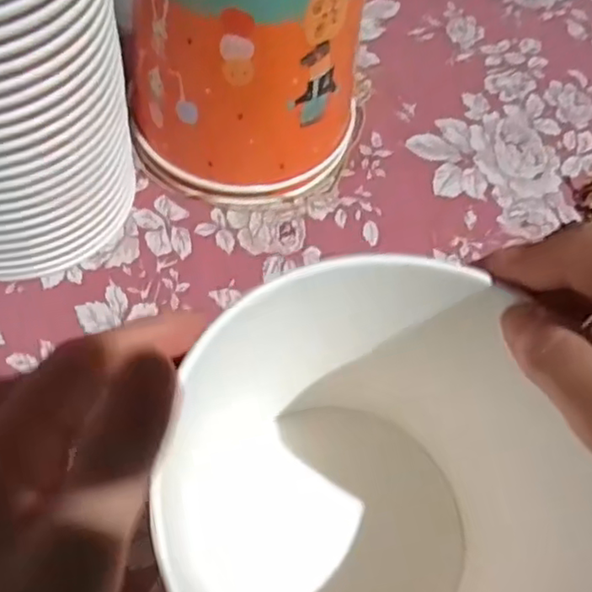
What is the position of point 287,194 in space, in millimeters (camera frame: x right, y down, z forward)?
(-9, -68, 458)

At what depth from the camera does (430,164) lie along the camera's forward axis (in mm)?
492

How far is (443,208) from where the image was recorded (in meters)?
0.471

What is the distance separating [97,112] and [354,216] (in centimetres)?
18.2

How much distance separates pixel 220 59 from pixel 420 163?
181 millimetres

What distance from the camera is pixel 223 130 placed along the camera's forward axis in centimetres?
40.5

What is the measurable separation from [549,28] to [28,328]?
50.1 cm

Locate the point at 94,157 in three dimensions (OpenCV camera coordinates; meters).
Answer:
(-0.130, -0.085, 0.405)

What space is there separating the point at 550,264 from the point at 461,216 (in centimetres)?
25.2

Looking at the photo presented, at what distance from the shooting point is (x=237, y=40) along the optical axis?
368mm

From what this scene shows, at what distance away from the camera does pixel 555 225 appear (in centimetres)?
47.2

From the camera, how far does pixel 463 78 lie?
1.819 feet

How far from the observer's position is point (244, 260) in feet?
1.374

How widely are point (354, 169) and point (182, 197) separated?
126 mm

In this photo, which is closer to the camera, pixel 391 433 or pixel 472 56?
pixel 391 433

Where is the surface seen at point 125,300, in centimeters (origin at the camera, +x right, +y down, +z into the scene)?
(-11.0, 0.4, 39.3)

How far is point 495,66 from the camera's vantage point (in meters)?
0.567

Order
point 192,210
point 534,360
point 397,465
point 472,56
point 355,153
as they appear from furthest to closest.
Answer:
point 472,56
point 355,153
point 192,210
point 397,465
point 534,360

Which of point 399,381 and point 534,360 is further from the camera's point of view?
point 399,381

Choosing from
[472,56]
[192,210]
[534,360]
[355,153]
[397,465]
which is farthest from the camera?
[472,56]

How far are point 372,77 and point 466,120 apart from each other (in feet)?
0.269

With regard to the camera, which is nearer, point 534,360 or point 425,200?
point 534,360

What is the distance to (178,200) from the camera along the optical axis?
0.445m
